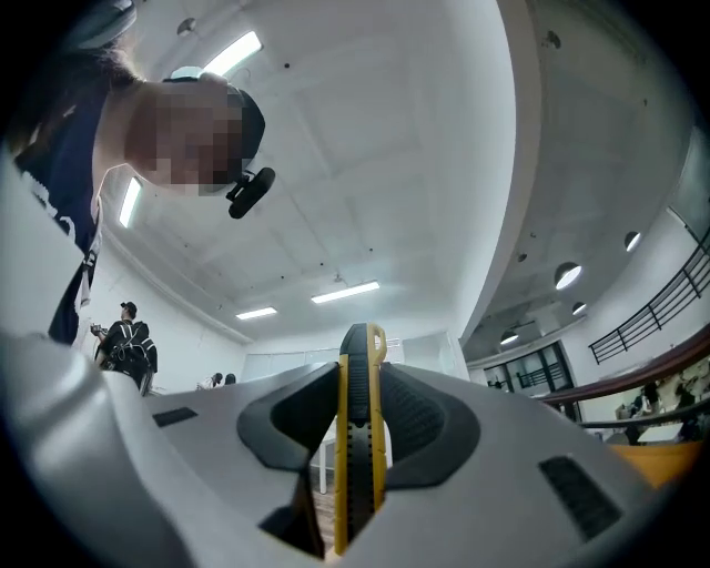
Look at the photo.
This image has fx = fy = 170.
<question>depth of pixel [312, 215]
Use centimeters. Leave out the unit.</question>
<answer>267.7</answer>
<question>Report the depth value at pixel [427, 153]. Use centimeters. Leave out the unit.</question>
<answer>186.4</answer>
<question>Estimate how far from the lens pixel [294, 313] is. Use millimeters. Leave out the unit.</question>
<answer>4424</answer>
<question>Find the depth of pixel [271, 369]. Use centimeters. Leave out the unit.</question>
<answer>376.6</answer>
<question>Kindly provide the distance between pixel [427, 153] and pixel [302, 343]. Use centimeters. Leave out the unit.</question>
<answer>448.5</answer>
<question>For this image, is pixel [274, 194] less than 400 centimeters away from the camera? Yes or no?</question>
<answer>Yes.</answer>
